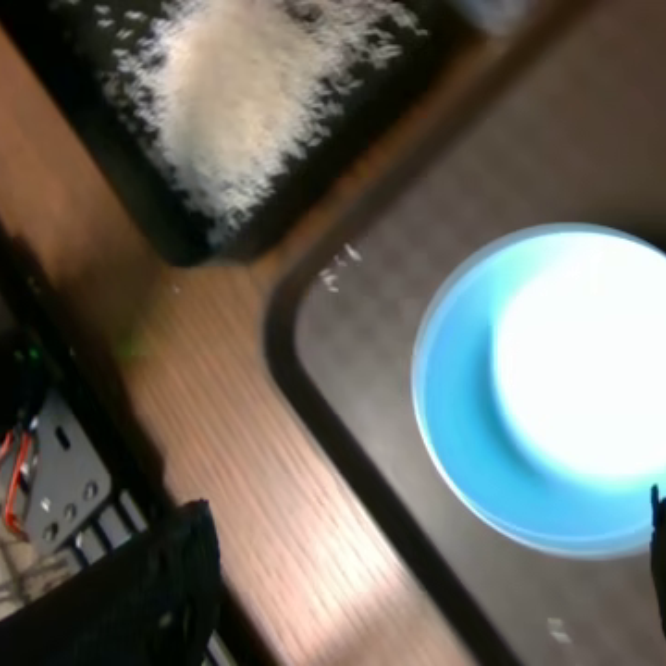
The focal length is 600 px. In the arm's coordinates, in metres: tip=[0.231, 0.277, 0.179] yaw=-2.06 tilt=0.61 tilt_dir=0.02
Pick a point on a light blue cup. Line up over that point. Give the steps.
Light blue cup: at (578, 518)
Where the gripper would land: (557, 447)
Gap right in the picture ~ 0.011 m
Gap up in the picture ~ -0.026 m
Picture right, in the arm's axes = (cos(yaw), sin(yaw)) = (cos(-2.06), sin(-2.06)) = (-0.470, -0.883)
Picture up, in the arm's axes = (-sin(yaw), cos(yaw)) = (0.883, -0.470)
Move = gap right * picture right + gap up * picture up = 0.011 * (-0.470, -0.883) + (-0.026) * (0.883, -0.470) = (-0.028, 0.003) m
Goal = tip + move = (0.231, 0.277) + (-0.028, 0.003) = (0.203, 0.280) m
Distance to move = sqrt((-0.028)**2 + 0.003**2) = 0.028 m
Lined up already (within 0.02 m)? 0.028 >= 0.02, so no
